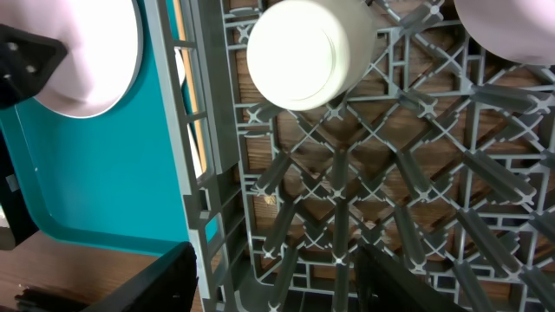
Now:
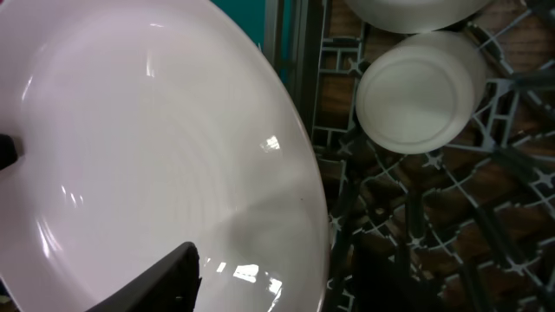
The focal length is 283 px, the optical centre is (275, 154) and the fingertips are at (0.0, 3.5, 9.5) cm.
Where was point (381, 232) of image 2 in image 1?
[317, 195]
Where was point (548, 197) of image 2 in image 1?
[447, 128]
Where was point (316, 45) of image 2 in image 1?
[217, 22]
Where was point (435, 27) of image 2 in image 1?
out of view
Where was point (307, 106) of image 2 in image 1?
[222, 87]
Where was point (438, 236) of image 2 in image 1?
[367, 186]
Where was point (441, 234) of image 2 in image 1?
[372, 184]
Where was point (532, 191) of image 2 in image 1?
[435, 125]
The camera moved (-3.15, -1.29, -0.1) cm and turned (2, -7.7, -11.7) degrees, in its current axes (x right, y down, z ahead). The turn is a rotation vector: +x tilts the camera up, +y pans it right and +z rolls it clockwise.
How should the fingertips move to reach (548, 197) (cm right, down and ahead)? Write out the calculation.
Match in image 1: (447, 128)
Lens distortion: small
With the camera's turn undone = (447, 128) rotated by (-2, 7.7, 11.7) degrees = (505, 179)
Disparity in x = 505 - 548 = -43 px
Pixels from centre = 505 - 275 = 230 px
Depth = (focal length * move right - pixels from centre * move ahead) / disparity = (283 * (-3.15) - 230 * (-0.1)) / (-43) = (-891.45 - (-23)) / (-43) = -868.45 / (-43) = 20.2 cm
Right of the camera: about 19.8 cm
Down from the camera: about 3.1 cm
Offset = (right, down, depth) - fingertips = (19.8, 3.1, 20.2) - (0.0, 3.5, 9.5) = (19.8, -0.4, 10.7) cm
Between the fingers? no
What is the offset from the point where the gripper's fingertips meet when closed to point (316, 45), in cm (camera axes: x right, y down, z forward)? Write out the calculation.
Match in image 1: (217, 22)
Lens distortion: small
With the camera's turn undone = (217, 22) rotated by (-2, 7.7, 11.7) degrees = (282, 30)
Disparity in x = 282 - 316 = -34 px
Pixels from centre = 282 - 275 = 7 px
Depth = (focal length * move right - pixels from centre * move ahead) / disparity = (283 * (-3.15) - 7 * (-0.1)) / (-34) = (-891.45 - (-0.7)) / (-34) = -890.75 / (-34) = 26.2 cm
Right of the camera = (x - centre x) * depth / focal length = (316 - 275) * 26.2 / 283 = 3.8 cm
Down from the camera = (y - centre y) * depth / focal length = (45 - 154) * 26.2 / 283 = -10.1 cm
Offset = (right, down, depth) - fingertips = (3.8, -10.1, 26.2) - (0.0, 3.5, 9.5) = (3.8, -13.6, 16.7) cm
Between the fingers? no
